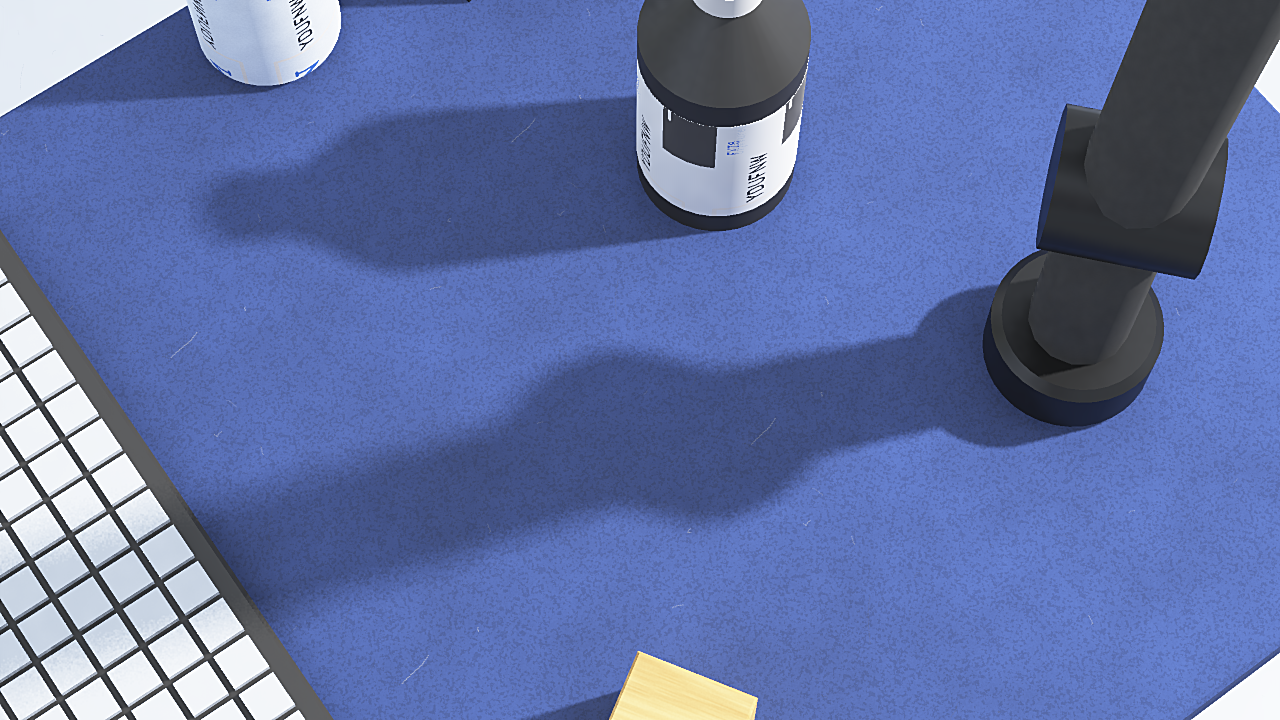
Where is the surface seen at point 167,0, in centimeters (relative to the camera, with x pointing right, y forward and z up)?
(-41.3, 219.1, 31.4)

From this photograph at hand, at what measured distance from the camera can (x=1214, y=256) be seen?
1088 mm

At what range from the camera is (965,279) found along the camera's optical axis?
3.553 ft

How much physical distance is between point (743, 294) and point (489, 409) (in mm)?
121

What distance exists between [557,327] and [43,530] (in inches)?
9.05

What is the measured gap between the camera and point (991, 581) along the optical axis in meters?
1.030

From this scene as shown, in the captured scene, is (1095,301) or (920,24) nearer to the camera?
(1095,301)

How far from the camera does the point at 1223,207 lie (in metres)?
1.097

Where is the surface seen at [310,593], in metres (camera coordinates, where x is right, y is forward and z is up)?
(-0.135, 1.027, -0.096)

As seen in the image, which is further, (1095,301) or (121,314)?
(121,314)

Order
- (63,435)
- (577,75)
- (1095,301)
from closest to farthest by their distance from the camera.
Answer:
(1095,301) < (63,435) < (577,75)

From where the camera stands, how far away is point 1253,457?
1051mm

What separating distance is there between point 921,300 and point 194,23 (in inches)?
13.34

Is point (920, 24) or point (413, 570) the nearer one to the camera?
point (413, 570)

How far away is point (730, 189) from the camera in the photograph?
105.5 cm

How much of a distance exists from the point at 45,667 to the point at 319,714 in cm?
11.1

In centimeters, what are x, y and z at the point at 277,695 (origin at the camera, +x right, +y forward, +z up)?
(-14.4, 99.3, -13.3)

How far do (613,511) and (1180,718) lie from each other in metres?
0.245

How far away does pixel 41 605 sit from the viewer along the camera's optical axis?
101.0 cm

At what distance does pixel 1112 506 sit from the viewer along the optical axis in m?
1.043

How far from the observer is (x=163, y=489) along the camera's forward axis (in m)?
1.030

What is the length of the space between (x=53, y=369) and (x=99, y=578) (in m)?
0.094

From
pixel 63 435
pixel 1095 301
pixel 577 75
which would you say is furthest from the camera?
pixel 577 75
